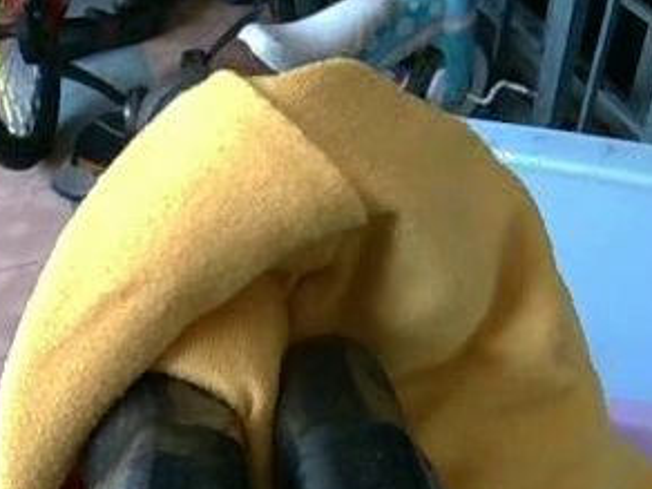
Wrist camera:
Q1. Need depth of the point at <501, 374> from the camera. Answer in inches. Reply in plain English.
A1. Depth: 4.2 inches.

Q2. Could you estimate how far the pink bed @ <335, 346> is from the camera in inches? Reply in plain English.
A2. I don't see a pink bed.

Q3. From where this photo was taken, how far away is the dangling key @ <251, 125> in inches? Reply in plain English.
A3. I can't tell, because I don't see any dangling key.

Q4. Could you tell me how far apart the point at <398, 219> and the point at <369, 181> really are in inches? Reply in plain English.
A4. Estimated: 0.2 inches.

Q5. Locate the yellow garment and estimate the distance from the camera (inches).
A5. <360, 228>, 3.5 inches

